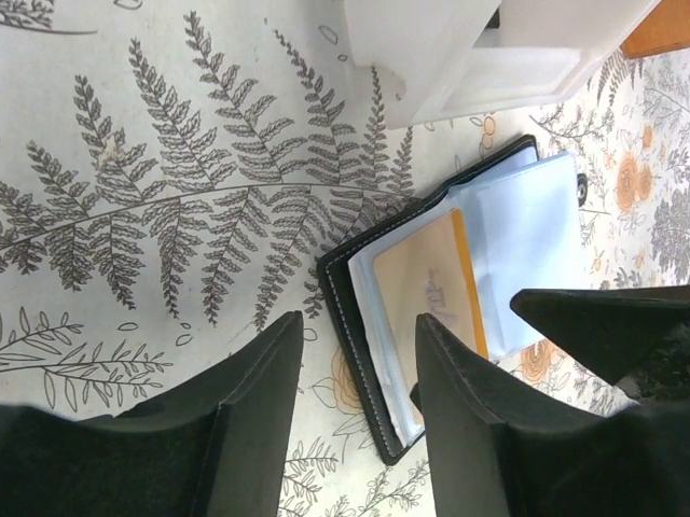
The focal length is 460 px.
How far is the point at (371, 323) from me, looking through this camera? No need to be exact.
7 in.

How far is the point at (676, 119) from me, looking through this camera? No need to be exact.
17 in.

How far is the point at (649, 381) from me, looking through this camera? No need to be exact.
7 in.

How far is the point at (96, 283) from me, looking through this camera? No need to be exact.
5 in.

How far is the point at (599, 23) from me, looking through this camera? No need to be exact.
7 in.

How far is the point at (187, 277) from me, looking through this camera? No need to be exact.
6 in.

